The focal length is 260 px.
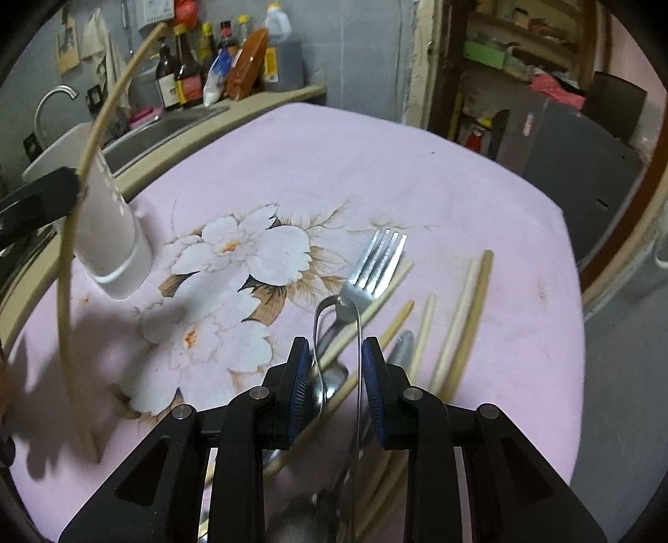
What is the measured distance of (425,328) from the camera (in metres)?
0.140

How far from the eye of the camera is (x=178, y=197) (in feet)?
0.743

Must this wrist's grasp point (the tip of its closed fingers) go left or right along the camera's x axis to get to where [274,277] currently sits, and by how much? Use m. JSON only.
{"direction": "left", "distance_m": 0.038}

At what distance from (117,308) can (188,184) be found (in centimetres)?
15.9

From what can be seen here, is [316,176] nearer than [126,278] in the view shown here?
No

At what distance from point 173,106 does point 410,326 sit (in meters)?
0.839

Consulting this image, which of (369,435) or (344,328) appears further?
(344,328)

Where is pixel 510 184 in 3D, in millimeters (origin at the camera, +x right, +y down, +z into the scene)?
(216, -113, 239)

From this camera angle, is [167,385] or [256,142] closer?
[167,385]

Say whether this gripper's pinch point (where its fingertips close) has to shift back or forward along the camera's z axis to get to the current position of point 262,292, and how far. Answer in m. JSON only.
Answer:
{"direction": "forward", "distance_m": 0.028}

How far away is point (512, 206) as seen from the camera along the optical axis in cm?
21.3

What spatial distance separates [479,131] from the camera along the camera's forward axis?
113.6 cm

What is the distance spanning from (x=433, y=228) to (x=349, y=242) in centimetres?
6.9

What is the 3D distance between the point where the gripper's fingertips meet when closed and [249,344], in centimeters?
4.8

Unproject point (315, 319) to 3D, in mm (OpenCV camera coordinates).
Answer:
(-9, 23, 147)

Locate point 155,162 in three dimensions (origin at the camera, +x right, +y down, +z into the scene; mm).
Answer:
(-268, -177, 293)

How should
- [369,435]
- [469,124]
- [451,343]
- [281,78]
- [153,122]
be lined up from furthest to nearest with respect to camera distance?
[469,124]
[153,122]
[281,78]
[451,343]
[369,435]

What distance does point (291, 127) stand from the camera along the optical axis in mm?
310

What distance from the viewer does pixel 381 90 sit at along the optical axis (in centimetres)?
47.1

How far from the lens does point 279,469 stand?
0.315ft

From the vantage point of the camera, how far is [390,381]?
8.9cm

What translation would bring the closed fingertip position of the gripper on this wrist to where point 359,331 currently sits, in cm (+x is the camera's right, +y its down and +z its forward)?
(1.5, -0.7, 1.2)

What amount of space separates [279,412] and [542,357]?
162mm

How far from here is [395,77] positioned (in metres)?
0.431

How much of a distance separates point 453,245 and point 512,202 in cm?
12.3

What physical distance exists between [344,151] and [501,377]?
257mm

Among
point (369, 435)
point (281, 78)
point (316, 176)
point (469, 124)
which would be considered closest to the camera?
point (369, 435)
